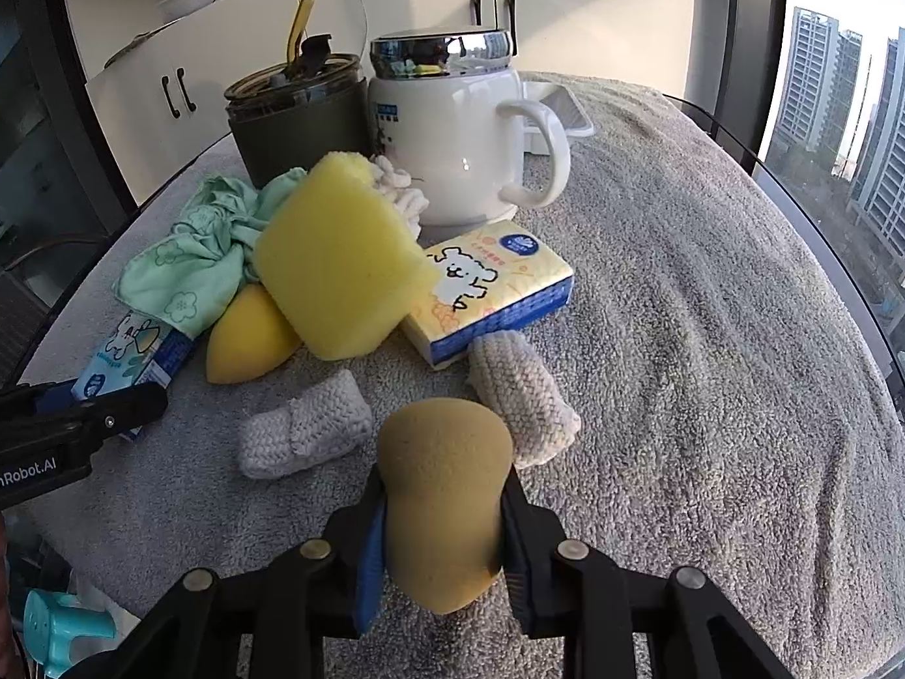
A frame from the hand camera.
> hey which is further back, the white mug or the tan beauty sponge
The white mug.
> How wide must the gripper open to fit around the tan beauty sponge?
Approx. 28 mm.
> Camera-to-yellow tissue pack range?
Approx. 157 mm.
